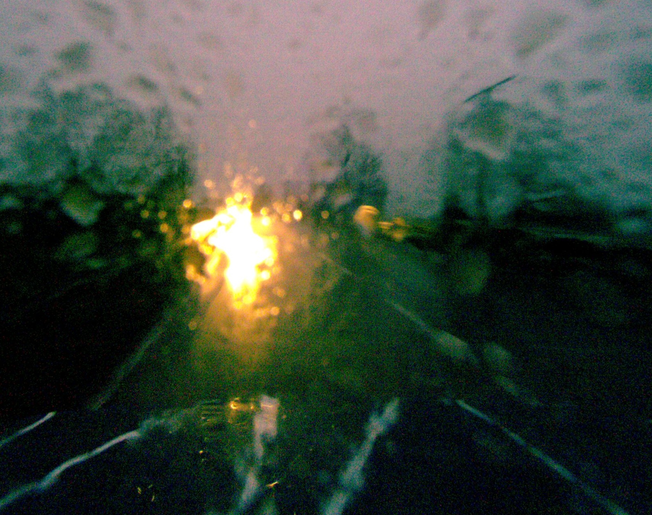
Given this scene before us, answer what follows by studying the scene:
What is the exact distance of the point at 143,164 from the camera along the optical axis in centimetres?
3191

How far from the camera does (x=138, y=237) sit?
29.8 m

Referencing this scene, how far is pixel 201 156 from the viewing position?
29354 mm

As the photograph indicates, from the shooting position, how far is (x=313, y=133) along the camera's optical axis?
6436cm

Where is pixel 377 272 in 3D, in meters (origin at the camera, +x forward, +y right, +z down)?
(9.25, 1.15, 0.34)

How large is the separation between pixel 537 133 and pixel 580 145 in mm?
3658

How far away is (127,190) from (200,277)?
75.7 ft

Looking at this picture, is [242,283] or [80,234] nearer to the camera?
[242,283]

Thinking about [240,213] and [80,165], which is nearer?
[80,165]

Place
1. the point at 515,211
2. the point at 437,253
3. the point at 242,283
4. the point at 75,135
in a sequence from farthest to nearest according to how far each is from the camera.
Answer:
the point at 515,211 → the point at 75,135 → the point at 437,253 → the point at 242,283

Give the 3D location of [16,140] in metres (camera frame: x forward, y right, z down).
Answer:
(23.39, -22.85, -8.47)

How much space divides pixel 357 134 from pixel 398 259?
2152 inches

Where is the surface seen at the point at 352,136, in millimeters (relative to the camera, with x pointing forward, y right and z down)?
(59537, 4001, -19588)

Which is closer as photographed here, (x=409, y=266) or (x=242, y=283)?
(x=242, y=283)

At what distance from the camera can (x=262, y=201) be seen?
241 ft

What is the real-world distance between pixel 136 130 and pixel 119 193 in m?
5.31

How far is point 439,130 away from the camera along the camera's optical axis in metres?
20.0

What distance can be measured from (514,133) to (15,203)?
1697 inches

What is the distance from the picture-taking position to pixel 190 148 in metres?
26.3

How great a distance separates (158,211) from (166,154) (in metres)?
4.83

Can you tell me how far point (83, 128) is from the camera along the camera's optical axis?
23.7m

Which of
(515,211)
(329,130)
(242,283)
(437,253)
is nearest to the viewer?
(242,283)

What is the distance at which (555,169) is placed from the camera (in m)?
38.2
